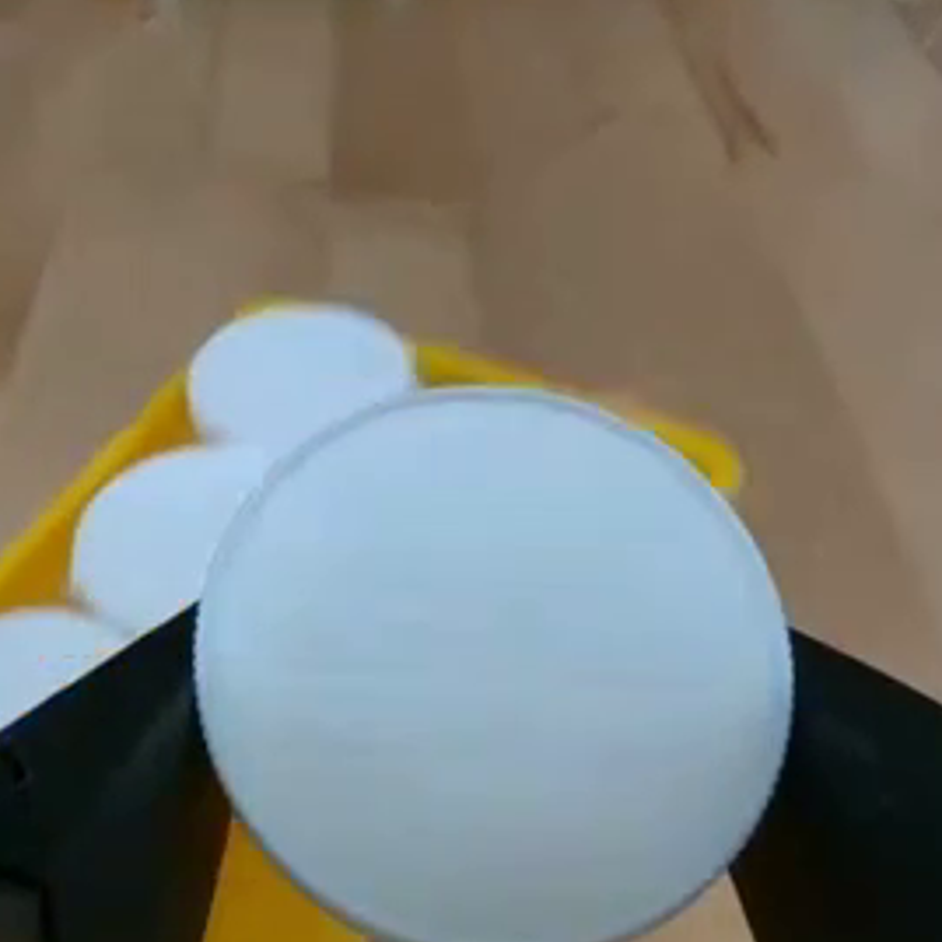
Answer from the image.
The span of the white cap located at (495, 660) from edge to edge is 0.04 m.
